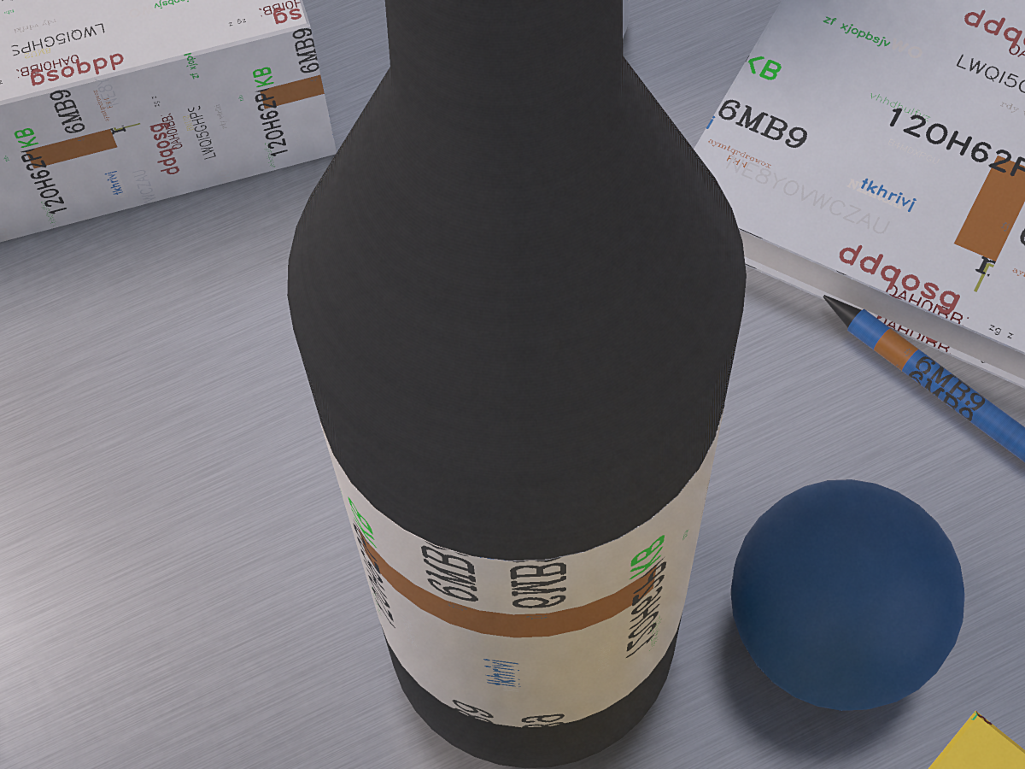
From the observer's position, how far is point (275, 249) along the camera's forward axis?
499mm

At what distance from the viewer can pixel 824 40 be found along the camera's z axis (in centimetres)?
50.6

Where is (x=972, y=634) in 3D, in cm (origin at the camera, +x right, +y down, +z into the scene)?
(12.1, 6.5, 44.1)

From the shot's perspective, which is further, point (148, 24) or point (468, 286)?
point (148, 24)

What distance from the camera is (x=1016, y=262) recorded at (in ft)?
1.542

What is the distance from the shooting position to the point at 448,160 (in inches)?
8.88

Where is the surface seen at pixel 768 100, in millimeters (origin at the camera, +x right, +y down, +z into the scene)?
(76, -84, 497)

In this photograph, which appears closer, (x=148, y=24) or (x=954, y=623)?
(x=954, y=623)

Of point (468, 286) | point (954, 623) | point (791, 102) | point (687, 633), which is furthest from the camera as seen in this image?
point (791, 102)

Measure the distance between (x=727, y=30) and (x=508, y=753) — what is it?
0.797ft

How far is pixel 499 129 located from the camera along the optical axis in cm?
21.6

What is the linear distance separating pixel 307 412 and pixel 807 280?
0.487ft

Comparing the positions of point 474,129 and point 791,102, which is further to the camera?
point 791,102

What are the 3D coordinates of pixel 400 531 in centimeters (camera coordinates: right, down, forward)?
(-2.0, 2.6, 29.9)

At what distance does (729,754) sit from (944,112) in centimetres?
19.9

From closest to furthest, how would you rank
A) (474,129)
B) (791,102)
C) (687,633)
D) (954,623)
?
1. (474,129)
2. (954,623)
3. (687,633)
4. (791,102)

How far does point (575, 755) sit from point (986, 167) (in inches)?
8.14

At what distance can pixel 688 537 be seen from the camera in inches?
13.11

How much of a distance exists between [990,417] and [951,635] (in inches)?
3.25

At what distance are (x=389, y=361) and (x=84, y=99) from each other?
0.237 metres

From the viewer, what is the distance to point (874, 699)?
401 millimetres

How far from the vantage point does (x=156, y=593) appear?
451 mm

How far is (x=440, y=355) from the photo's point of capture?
0.248 meters
